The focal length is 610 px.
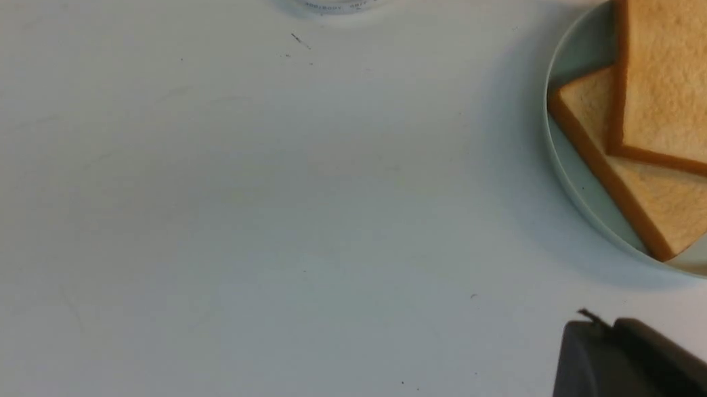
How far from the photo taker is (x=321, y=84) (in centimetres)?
35.7

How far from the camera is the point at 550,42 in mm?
391

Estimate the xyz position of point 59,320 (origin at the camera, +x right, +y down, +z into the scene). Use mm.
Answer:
(-141, 59, 297)

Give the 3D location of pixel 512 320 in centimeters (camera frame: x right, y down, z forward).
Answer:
(8.6, 6.7, 32.9)

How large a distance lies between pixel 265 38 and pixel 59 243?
0.159 meters

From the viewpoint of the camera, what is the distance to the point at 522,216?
0.349m

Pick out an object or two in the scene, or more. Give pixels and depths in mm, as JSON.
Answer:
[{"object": "plate", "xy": [561, 156], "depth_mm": 362}]

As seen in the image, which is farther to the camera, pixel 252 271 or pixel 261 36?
pixel 261 36

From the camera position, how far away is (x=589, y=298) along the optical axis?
34.0 centimetres

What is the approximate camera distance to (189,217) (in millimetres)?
322

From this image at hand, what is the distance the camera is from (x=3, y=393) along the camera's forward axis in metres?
0.284

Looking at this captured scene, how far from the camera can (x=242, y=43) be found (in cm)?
35.8

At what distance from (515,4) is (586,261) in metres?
0.171

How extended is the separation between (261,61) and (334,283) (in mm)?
136

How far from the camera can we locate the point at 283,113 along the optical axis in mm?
348

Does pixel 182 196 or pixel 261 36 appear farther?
pixel 261 36

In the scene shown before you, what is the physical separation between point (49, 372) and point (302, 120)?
180 millimetres

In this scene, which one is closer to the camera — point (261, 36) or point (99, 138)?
point (99, 138)
